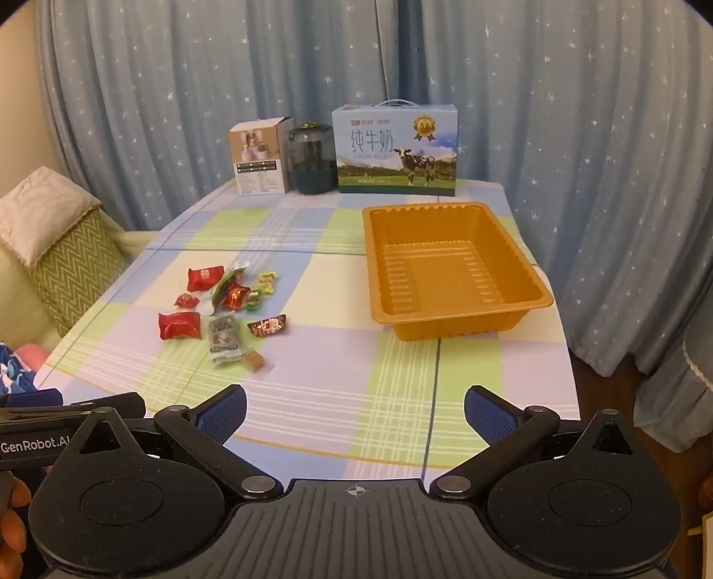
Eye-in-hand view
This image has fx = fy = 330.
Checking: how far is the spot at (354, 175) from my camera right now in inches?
29.3 inches
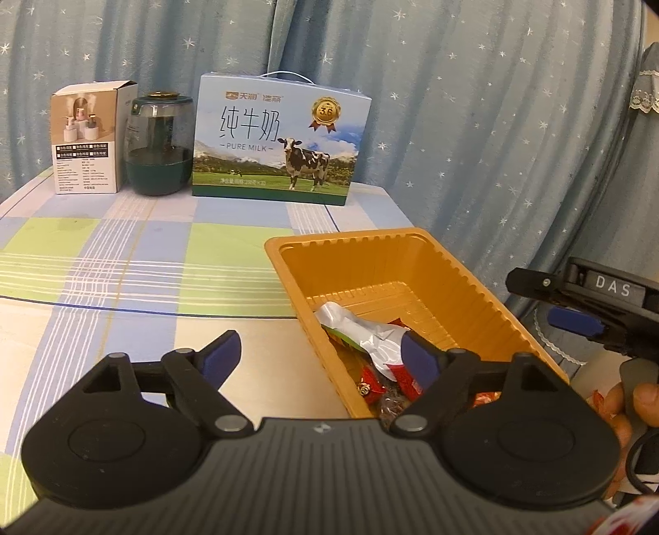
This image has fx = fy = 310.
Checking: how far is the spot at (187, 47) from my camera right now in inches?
21.2 inches
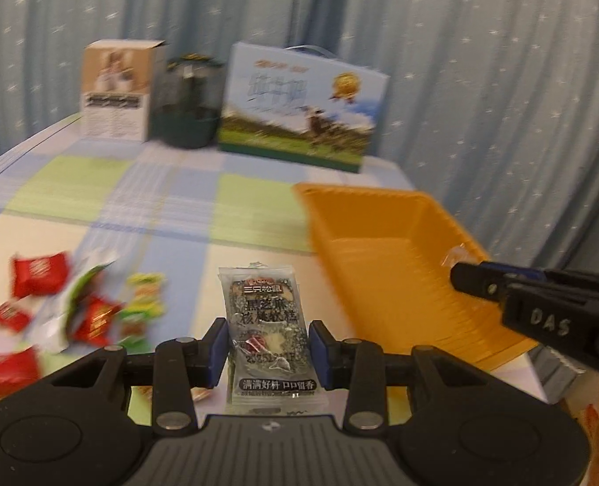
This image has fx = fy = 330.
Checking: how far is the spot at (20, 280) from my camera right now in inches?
8.5 inches
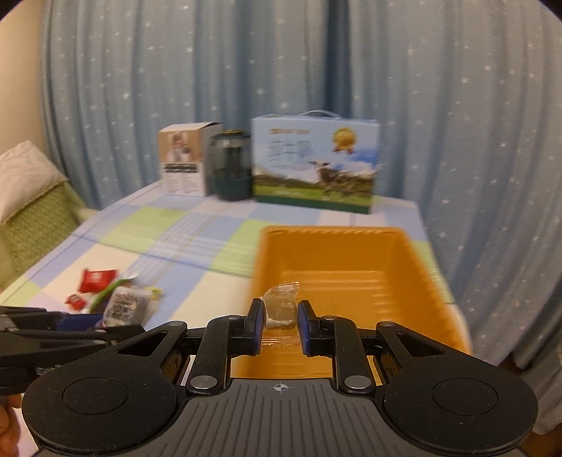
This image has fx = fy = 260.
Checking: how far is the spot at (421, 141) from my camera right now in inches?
24.4 inches
